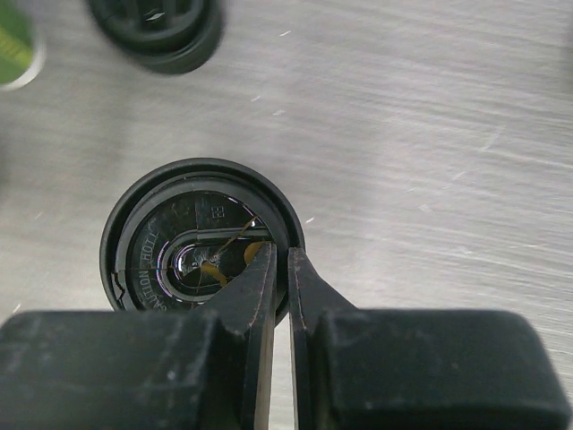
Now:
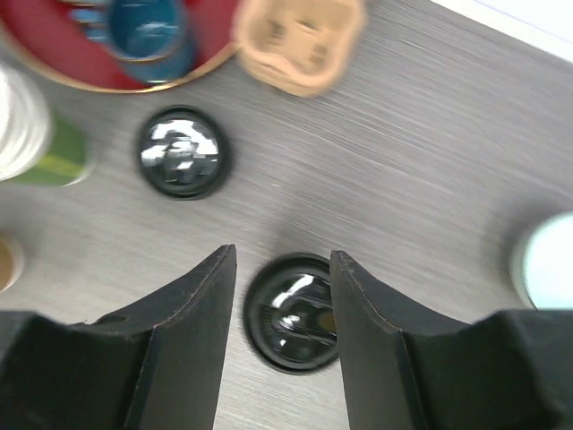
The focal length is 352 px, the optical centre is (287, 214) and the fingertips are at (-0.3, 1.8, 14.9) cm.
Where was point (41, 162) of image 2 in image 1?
out of view
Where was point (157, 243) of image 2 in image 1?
[150, 137]
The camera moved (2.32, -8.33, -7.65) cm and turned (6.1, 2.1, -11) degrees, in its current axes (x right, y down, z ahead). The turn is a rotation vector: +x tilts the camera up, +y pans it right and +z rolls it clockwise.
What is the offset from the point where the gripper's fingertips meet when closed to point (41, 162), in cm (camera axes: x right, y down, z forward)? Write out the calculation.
Match in image 1: out of view, so can't triangulate
Estimated depth ≈ 27.5 cm
Right of the camera ≈ -19.5 cm
Down from the camera ≈ -4.1 cm
From the fingertips = (right, down, depth) − fingertips = (-19.5, -4.1, 27.5) − (-0.3, 1.8, 14.9) = (-19.2, -5.9, 12.6) cm
Between the fingers? no
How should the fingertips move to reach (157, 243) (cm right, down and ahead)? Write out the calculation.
Match in image 1: (150, 137)
Lens distortion: small
Corrected for the turn = (150, 137) rotated by (-6.1, -2.1, 11) degrees = (152, 149)
Shift in y = 149 − 243 = -94 px
Pixels from centre = 149 − 214 = -65 px
Depth = (focal length × move down − pixels from centre × move ahead) / shift = (352 × (-8.33) − (-65) × (-7.65)) / (-94) = (-2932.16 − 497.25) / (-94) = -3429.41 / (-94) = 36.5 cm
Right of the camera ≈ -13.7 cm
Down from the camera ≈ 3.0 cm
From the fingertips = (right, down, depth) − fingertips = (-13.7, 3.0, 36.5) − (-0.3, 1.8, 14.9) = (-13.4, 1.2, 21.6) cm
Between the fingers? no
